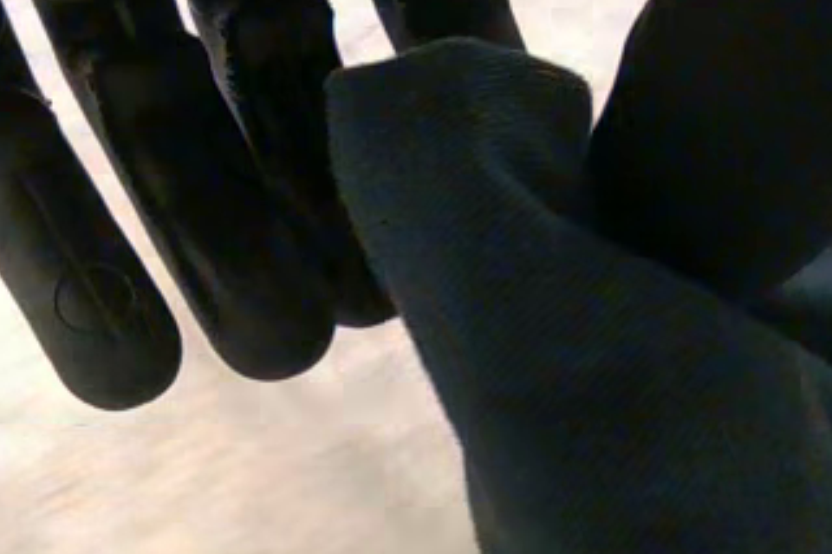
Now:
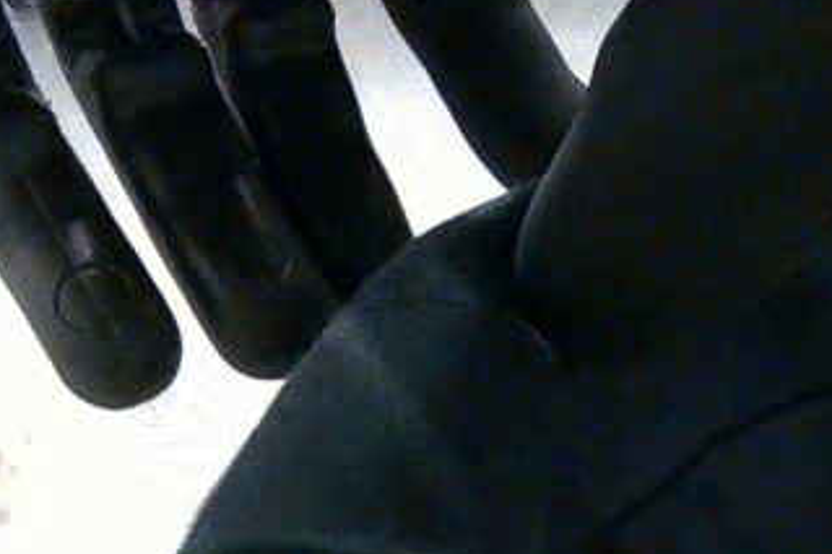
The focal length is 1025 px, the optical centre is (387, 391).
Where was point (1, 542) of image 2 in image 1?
out of view
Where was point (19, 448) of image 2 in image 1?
out of view
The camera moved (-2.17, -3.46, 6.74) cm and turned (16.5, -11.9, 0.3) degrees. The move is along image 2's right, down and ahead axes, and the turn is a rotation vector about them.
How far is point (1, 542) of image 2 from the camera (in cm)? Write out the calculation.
Match in image 1: out of view, so can't triangulate
Depth by eye ≈ 66.8 cm
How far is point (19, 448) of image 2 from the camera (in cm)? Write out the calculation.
Match in image 1: out of view, so can't triangulate
Depth by eye ≈ 72.7 cm
